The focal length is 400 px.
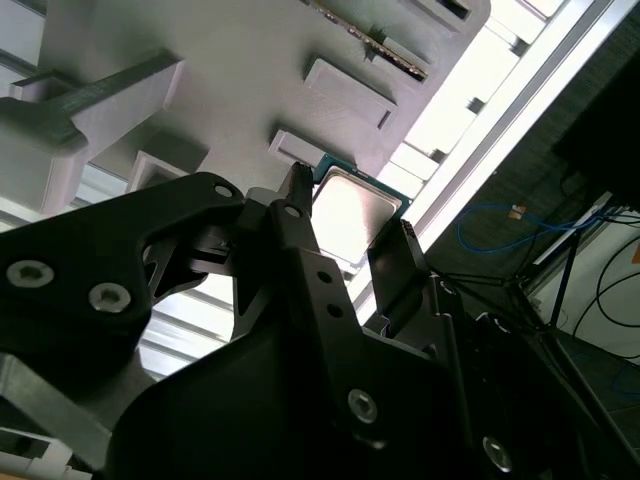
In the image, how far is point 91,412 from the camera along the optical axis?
0.198ft

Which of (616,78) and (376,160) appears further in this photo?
(616,78)

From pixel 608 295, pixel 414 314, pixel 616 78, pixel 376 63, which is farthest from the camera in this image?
pixel 608 295

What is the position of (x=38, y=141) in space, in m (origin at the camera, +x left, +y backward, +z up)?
(0.085, -0.118, 0.029)

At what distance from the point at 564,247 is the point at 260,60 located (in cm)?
113.6

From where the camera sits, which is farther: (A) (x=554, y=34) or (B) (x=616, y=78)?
(B) (x=616, y=78)

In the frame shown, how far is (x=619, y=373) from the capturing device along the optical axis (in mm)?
1661

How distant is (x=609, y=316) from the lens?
1323mm

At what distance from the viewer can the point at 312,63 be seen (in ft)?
0.763

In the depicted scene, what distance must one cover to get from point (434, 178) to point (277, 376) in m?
0.239

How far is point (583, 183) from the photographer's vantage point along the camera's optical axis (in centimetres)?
119.4

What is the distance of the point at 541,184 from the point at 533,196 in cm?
4.4

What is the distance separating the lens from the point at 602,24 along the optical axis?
230 millimetres

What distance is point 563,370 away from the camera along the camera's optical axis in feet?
3.232

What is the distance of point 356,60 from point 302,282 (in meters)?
0.188

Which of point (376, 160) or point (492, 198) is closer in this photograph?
point (376, 160)

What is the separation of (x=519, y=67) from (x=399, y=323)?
0.668 feet

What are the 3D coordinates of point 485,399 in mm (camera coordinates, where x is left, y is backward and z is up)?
(-34, -80, -33)

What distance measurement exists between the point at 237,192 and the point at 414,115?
0.174m

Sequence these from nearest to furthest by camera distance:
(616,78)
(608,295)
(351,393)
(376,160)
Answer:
1. (351,393)
2. (376,160)
3. (616,78)
4. (608,295)

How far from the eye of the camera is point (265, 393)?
0.068m

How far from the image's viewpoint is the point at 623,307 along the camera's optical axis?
1301 mm

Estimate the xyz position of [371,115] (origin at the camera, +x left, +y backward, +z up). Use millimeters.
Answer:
(-32, -245, 76)
